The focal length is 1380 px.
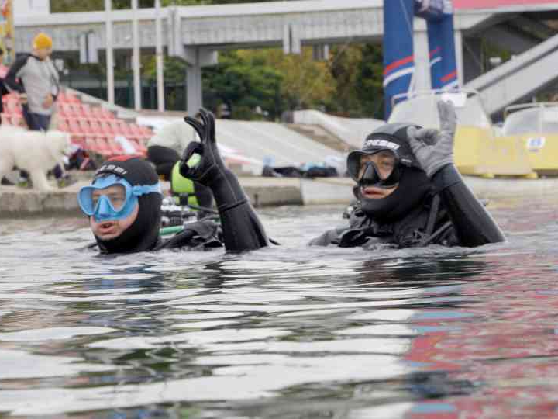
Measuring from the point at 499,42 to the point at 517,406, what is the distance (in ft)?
180

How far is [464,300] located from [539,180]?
16.1 meters

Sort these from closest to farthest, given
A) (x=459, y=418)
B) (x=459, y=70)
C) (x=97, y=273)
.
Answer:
(x=459, y=418), (x=97, y=273), (x=459, y=70)

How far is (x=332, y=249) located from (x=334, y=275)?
5.34 feet

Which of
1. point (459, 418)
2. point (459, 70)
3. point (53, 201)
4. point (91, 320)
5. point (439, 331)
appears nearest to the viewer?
point (459, 418)

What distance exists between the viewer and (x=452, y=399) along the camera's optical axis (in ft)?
10.3

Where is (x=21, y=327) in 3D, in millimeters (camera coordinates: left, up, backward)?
(955, -435, -5127)

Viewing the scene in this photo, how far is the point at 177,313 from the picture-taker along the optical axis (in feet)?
17.7

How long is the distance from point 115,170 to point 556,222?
15.5 ft

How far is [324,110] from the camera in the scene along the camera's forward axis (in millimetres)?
70754

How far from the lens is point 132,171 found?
27.3ft

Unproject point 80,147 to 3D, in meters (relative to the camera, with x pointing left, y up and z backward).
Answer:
(3.82, 1.20, -26.70)

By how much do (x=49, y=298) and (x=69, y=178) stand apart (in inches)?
593

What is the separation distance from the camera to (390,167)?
310 inches

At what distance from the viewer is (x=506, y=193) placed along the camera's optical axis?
19.9 metres

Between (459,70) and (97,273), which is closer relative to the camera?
(97,273)

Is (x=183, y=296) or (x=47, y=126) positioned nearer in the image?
(x=183, y=296)

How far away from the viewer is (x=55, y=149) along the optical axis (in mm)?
17573

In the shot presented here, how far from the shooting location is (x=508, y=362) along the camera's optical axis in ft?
12.1

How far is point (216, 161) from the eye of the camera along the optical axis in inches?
319

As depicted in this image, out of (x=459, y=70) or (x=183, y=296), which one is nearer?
(x=183, y=296)

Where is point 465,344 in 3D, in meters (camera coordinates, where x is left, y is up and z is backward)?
(-0.55, -0.40, -4.08)

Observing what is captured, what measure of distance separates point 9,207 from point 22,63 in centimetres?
209
